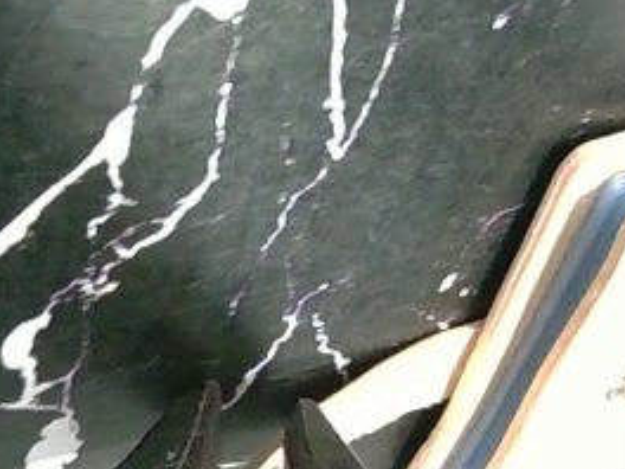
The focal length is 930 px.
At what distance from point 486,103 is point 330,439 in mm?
51

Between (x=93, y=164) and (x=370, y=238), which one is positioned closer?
(x=93, y=164)

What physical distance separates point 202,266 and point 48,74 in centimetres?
4.0

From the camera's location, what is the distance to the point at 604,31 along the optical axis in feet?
0.440

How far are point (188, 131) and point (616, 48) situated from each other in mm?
67

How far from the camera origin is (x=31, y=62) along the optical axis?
3.54 inches

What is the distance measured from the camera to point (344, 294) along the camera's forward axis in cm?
14.7

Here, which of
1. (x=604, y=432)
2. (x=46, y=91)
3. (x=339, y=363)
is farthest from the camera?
(x=604, y=432)

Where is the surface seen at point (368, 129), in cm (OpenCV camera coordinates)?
(0.7, -1.4, 12.2)

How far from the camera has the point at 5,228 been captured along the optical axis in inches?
4.02

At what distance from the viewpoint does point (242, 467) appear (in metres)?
0.169

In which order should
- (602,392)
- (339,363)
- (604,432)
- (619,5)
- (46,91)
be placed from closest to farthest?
(46,91)
(619,5)
(339,363)
(602,392)
(604,432)

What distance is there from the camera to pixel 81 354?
12.4cm

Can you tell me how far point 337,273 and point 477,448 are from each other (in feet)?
0.233

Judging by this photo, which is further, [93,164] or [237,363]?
[237,363]

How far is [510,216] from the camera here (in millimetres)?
156

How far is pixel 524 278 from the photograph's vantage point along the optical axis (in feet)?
0.526

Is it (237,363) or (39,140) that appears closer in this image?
(39,140)

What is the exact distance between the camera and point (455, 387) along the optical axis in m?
0.183

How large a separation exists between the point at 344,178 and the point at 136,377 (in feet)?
0.137

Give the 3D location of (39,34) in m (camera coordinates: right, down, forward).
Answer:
(-0.026, -0.019, 0.088)

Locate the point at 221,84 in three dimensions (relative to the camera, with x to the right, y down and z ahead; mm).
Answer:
(-10, -17, 104)

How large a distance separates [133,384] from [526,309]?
72mm
